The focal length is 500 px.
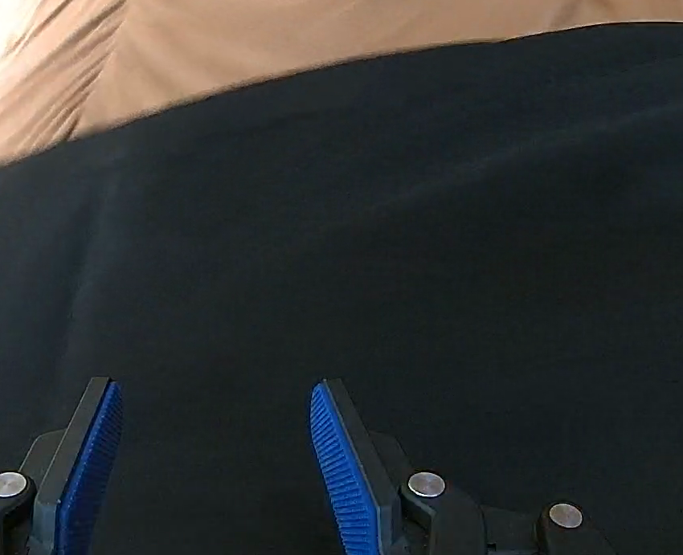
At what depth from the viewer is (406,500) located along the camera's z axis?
7.7 cm

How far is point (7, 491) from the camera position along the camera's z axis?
0.200 ft

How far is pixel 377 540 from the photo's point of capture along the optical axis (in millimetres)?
71

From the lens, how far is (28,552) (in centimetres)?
5.5

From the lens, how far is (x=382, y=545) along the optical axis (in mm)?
69

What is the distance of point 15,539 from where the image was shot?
56mm

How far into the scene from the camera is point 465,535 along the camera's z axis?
0.068 meters
